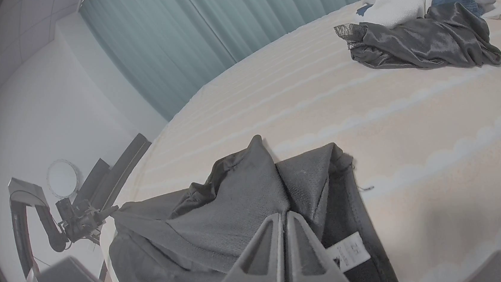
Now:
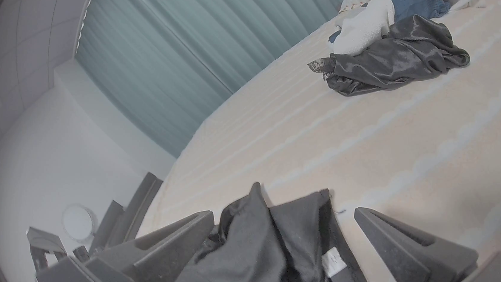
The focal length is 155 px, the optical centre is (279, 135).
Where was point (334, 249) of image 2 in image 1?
[356, 234]
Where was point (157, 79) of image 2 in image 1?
[161, 38]
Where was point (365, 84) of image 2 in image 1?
[396, 59]
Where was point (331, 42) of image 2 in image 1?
[360, 14]
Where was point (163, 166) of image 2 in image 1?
[154, 129]
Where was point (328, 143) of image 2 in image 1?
[351, 110]
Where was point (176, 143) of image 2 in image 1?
[171, 107]
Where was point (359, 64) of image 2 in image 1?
[394, 35]
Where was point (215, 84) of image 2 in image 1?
[220, 51]
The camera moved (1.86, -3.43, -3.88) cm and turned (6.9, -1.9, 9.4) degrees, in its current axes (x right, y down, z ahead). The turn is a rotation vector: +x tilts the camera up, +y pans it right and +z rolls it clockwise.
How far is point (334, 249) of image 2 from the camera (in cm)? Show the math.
Match in image 1: (356, 234)
Lens distortion: too large to triangulate
Estimated depth ≈ 11.9 cm
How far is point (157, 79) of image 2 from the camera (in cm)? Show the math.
Match in image 1: (161, 38)
Lens distortion: too large to triangulate
Estimated depth ≈ 152.4 cm
